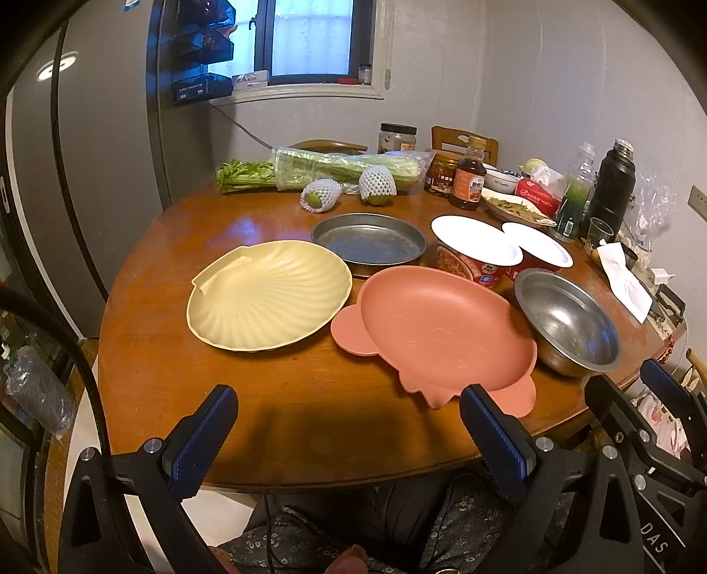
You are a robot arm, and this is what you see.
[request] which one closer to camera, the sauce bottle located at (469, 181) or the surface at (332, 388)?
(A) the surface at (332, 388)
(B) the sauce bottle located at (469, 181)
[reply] (A)
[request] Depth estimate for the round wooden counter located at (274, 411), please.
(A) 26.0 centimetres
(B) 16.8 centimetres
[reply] (B)
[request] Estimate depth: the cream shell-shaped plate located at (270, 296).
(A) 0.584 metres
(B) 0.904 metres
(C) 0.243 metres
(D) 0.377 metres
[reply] (C)
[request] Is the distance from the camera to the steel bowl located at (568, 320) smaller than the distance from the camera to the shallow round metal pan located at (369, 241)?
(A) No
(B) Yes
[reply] (B)
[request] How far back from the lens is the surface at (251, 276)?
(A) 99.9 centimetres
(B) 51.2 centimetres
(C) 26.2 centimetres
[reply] (C)
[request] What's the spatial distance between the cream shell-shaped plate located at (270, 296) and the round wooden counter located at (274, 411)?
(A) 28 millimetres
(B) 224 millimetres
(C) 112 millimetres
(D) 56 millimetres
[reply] (C)
